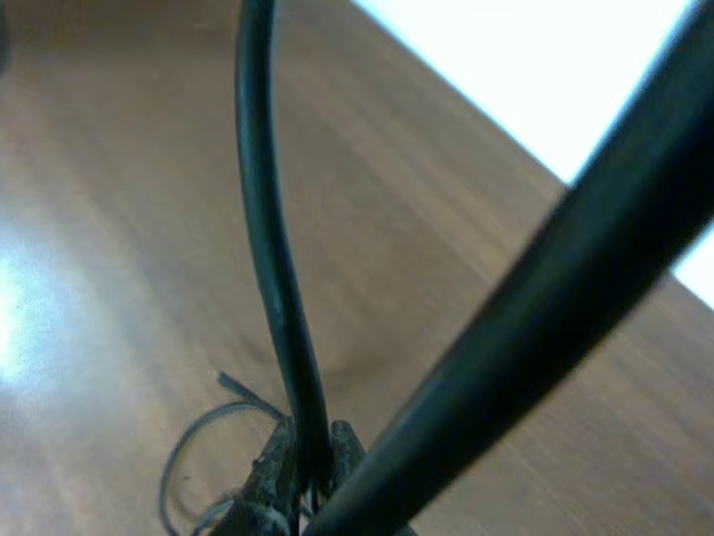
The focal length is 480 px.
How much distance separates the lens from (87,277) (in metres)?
0.51

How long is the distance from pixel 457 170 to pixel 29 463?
52.9 cm

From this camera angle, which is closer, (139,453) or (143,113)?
(139,453)

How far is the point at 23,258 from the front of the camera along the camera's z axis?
0.51 metres

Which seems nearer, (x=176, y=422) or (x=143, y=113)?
(x=176, y=422)

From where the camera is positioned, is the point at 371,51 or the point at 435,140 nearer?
the point at 435,140

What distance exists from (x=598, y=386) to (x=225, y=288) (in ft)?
1.23

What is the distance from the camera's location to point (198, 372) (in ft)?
1.53

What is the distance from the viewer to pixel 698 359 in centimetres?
47.2

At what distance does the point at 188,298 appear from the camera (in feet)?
1.62

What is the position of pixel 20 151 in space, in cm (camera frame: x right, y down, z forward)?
(-42.2, -14.6, 57.0)

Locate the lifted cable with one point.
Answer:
[274,283]

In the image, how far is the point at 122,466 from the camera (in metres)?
0.43

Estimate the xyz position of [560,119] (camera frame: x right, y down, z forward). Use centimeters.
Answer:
(20.4, -15.0, 50.1)

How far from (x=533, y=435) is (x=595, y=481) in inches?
2.39

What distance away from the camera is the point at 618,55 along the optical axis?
40.9 centimetres

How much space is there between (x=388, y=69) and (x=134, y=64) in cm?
33.8

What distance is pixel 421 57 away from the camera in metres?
0.62
